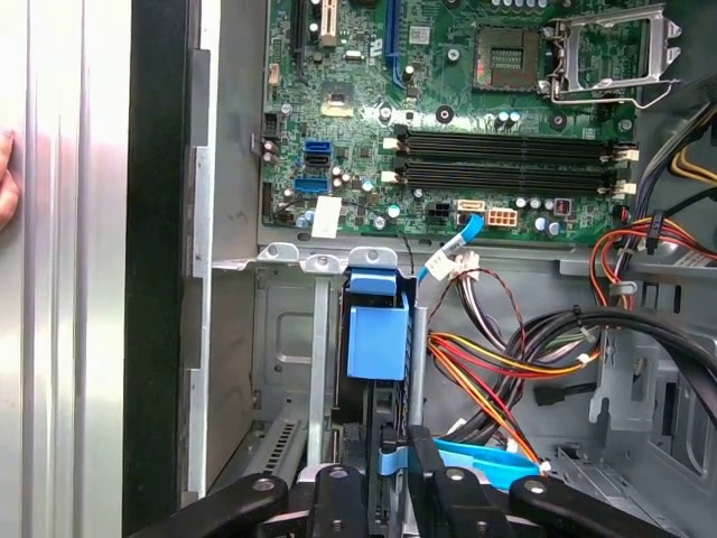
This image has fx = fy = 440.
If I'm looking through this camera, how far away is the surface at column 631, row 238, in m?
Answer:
Around 0.279 metres.
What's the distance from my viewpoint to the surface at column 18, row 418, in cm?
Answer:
It's roughly 33.0 centimetres from the lens.
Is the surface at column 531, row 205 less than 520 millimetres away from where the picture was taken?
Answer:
yes
